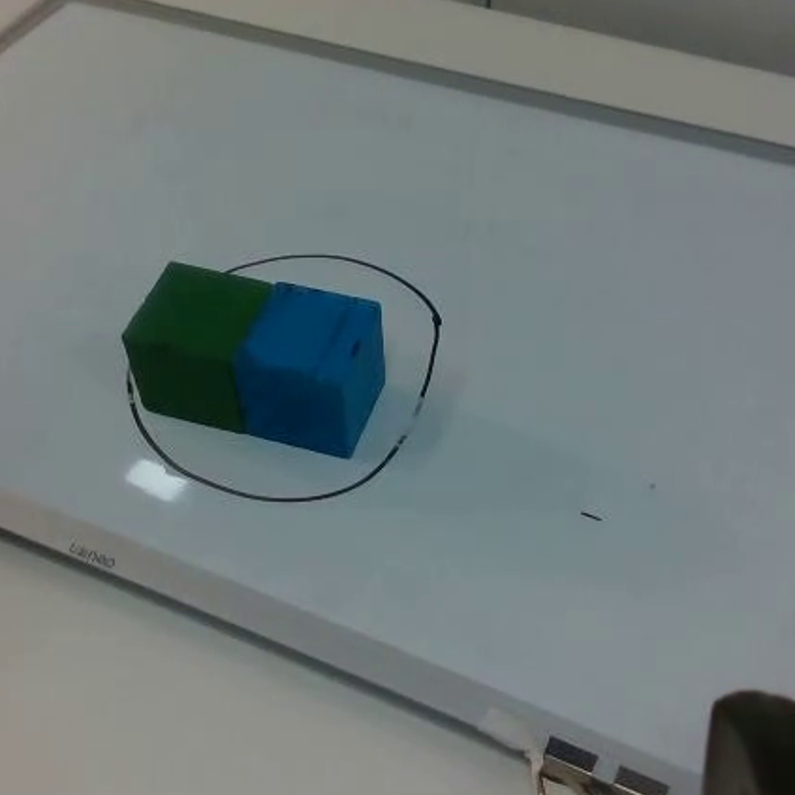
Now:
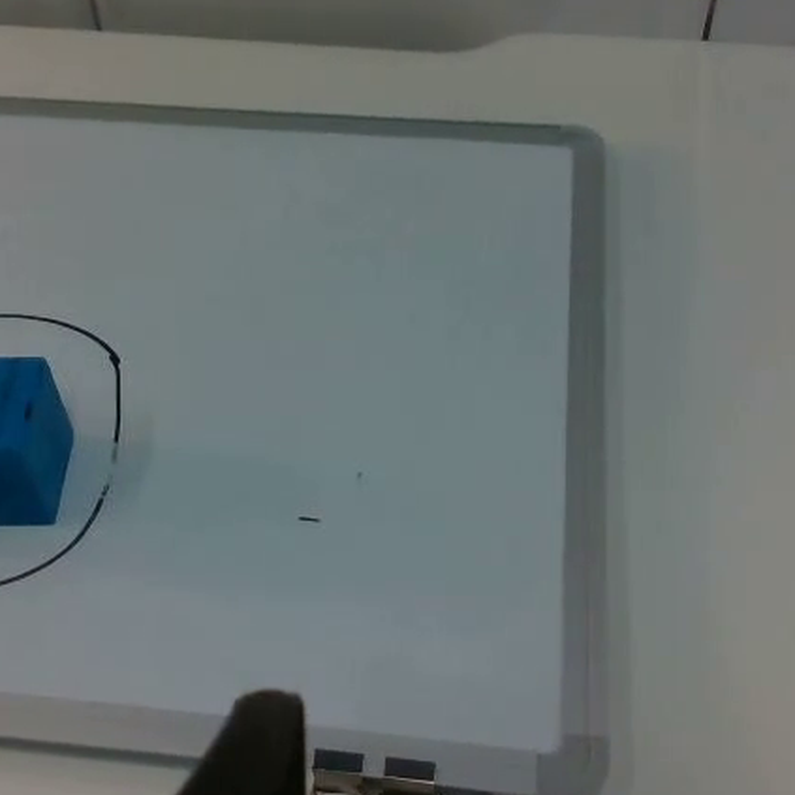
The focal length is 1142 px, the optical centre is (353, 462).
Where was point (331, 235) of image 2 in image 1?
[675, 246]
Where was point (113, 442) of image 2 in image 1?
[419, 397]
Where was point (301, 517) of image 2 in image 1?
[583, 513]
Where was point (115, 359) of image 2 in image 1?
[437, 320]
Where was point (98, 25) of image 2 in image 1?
[488, 3]
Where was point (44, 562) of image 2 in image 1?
[333, 492]
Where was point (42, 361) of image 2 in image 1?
[376, 306]
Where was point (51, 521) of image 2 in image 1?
[347, 456]
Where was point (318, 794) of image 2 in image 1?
[543, 779]
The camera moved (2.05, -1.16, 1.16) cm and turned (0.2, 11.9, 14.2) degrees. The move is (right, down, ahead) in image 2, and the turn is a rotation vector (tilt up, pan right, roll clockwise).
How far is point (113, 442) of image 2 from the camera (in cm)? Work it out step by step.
In image 1: (419, 397)
Lens distortion: small
Without the rotation = (419, 397) rotated by (-0.2, -11.9, -14.2) degrees = (165, 415)
Disparity in x = 165 - 113 = 52 px
Pixels from centre = 165 - 353 = -188 px
Depth = (focal length * move right - pixels from centre * move ahead) / disparity = (1142 * 2.05 - (-188) * 1.16) / 52 = (2341.1 - (-218.08)) / 52 = 2559.18 / 52 = 49.2 cm
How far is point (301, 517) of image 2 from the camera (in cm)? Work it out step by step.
In image 1: (583, 513)
Lens distortion: small
Without the rotation = (583, 513) rotated by (-0.2, -11.9, -14.2) degrees = (351, 488)
Disparity in x = 351 - 301 = 50 px
Pixels from centre = 351 - 353 = -2 px
Depth = (focal length * move right - pixels from centre * move ahead) / disparity = (1142 * 2.05 - (-2) * 1.16) / 50 = (2341.1 - (-2.32)) / 50 = 2343.42 / 50 = 46.9 cm
